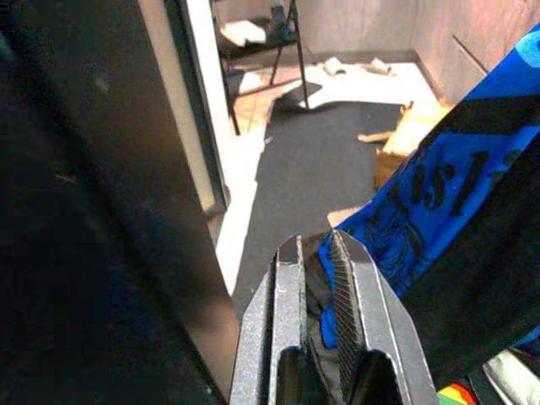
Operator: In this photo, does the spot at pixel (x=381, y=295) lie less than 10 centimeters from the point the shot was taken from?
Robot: Yes.
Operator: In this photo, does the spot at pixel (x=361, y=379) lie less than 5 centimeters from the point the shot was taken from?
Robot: No.
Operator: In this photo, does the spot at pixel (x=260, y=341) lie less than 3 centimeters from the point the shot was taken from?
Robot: No.
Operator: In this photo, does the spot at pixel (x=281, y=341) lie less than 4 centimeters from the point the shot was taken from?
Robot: No.
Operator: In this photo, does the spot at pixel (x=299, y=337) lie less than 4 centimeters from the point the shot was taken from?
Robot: No.
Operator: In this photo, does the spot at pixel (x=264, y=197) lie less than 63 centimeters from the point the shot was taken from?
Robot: No.
